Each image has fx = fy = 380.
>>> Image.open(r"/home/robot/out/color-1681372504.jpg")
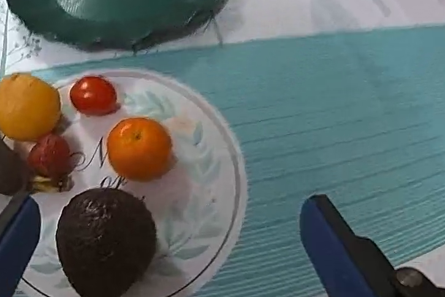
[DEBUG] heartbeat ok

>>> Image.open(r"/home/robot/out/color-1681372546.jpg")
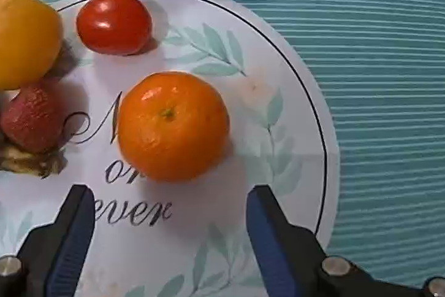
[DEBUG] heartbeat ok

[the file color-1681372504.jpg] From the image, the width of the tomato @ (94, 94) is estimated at 38 mm.
